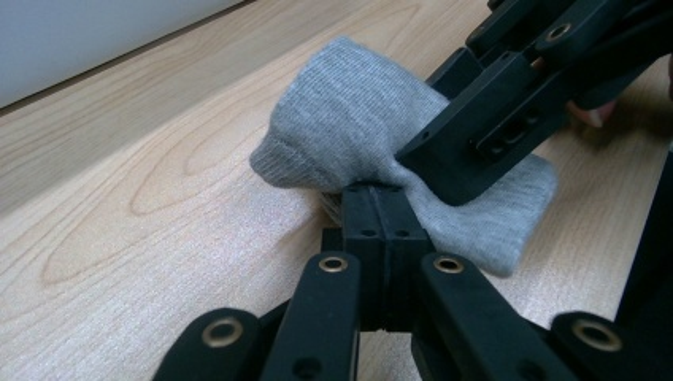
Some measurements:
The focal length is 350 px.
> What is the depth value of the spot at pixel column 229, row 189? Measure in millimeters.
approx. 120 mm
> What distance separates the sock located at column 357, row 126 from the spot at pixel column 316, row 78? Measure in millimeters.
approx. 16 mm
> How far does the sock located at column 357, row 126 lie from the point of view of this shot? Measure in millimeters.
approx. 89 mm
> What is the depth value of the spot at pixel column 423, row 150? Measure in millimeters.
approx. 86 mm
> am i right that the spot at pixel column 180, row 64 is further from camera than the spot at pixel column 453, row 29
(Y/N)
N
